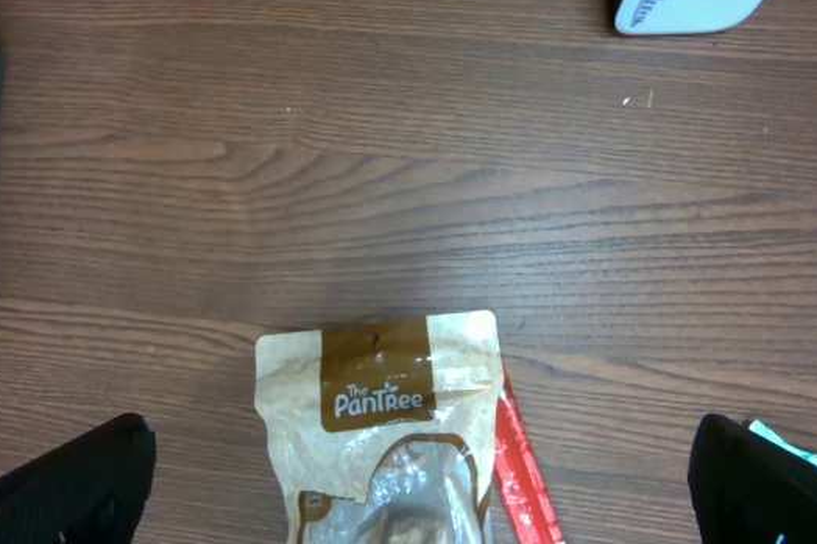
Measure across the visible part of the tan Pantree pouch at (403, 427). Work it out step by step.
True size ≈ 14.2 cm
Opposite edges: (267, 427), (493, 427)
Size in the image = 493 − 267 = 226 px
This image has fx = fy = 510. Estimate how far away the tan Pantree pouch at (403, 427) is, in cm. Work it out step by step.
Distance = focal length × true size / size in the image = 510 × 14.2 / 226 = 32.0 cm
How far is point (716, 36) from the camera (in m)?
0.35
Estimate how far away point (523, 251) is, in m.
0.34
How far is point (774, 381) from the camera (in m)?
0.33
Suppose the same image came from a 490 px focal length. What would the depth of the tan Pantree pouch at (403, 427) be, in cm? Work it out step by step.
Distance = focal length × true size / size in the image = 490 × 14.2 / 226 = 30.8 cm
